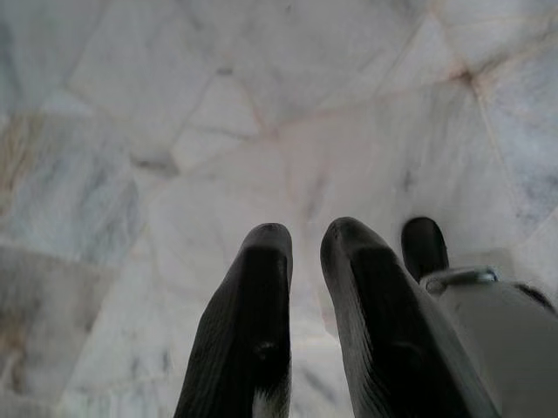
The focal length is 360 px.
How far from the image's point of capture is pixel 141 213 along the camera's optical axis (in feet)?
2.59

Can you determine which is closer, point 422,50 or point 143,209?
point 422,50

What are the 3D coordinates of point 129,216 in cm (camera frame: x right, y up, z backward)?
(-34.8, -1.9, -80.0)

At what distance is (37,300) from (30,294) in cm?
2.3

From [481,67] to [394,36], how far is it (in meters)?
0.17

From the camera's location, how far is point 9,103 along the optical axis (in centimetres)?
88.7

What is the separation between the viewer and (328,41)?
2.295ft

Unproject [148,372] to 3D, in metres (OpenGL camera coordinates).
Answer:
(-0.299, -0.369, -0.782)

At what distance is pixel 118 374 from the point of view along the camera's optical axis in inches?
31.62

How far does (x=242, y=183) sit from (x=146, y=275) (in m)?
0.31

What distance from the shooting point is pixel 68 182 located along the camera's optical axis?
0.84 m

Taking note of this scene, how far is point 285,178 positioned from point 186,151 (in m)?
0.23

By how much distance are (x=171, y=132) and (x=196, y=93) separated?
0.10 m

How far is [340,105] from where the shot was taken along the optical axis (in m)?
0.69

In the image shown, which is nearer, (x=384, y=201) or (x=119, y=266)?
(x=384, y=201)

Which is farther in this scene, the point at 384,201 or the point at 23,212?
the point at 23,212

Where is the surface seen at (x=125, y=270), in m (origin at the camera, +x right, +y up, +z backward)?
(-0.358, -0.143, -0.799)

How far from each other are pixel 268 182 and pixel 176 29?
1.413ft

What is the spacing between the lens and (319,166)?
691 mm

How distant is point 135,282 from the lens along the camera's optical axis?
31.18 inches

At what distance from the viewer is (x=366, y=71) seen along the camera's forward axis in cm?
68.0
